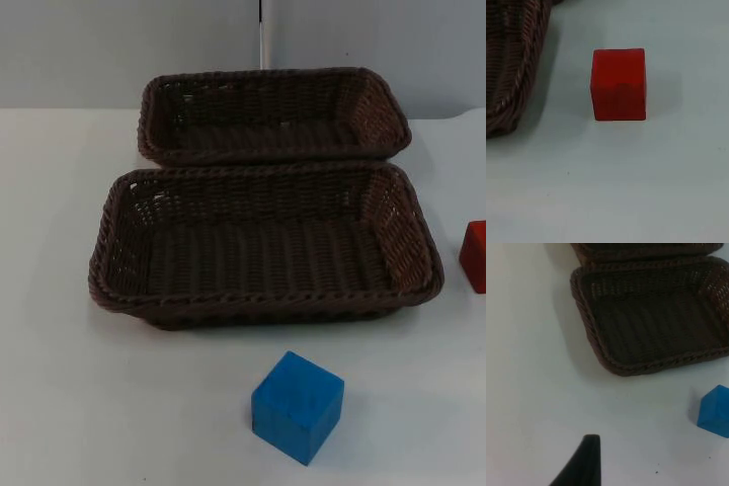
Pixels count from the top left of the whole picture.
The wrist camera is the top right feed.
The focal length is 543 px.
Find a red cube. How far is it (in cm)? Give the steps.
Location: (617, 85)
Edge pixels: (618, 49), (618, 120)
Apparent size = 120 - 49 = 71 px
Real size ≈ 6.7 cm
Depth = focal length * real size / apparent size = 543 * 6.7 / 71 = 51.2 cm
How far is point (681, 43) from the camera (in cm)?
59.0
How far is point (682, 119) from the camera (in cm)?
51.9
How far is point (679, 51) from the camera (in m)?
0.581
